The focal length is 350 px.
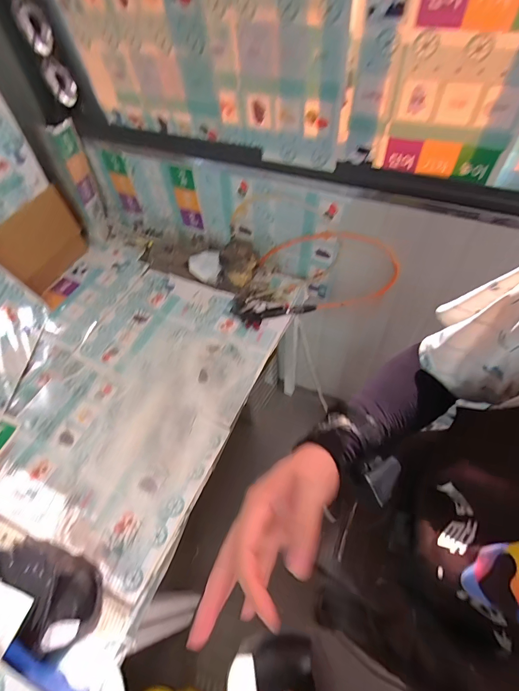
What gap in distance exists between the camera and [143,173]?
3.583ft

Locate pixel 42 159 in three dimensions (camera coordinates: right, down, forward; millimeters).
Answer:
(-715, -615, 1142)

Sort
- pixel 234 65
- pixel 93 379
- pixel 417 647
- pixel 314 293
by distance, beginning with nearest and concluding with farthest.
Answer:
pixel 417 647 < pixel 234 65 < pixel 93 379 < pixel 314 293

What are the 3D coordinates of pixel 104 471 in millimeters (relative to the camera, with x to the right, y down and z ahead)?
(-368, 300, 820)

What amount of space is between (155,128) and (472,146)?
792 mm

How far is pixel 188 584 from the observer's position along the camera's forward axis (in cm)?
135.2

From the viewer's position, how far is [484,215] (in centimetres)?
80.1

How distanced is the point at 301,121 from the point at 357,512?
813 millimetres

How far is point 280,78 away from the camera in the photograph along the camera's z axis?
0.723 meters

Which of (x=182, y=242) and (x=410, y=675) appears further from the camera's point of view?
(x=182, y=242)

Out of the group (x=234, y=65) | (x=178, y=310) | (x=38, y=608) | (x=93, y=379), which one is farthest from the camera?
(x=178, y=310)

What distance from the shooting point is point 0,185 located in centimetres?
96.0

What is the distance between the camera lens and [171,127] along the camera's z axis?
3.042 ft

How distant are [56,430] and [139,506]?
0.314 meters

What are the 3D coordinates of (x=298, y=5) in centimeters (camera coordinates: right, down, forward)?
(6.6, -57.3, 58.4)

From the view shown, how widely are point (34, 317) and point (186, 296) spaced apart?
0.465 metres

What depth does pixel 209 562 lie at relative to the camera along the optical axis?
1410 mm

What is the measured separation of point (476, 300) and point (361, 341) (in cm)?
116.0

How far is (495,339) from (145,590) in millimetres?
776

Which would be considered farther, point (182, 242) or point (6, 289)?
point (182, 242)

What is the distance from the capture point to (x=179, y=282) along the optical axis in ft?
3.809

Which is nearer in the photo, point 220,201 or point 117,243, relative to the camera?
point 220,201

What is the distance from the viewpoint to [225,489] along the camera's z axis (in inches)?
60.82
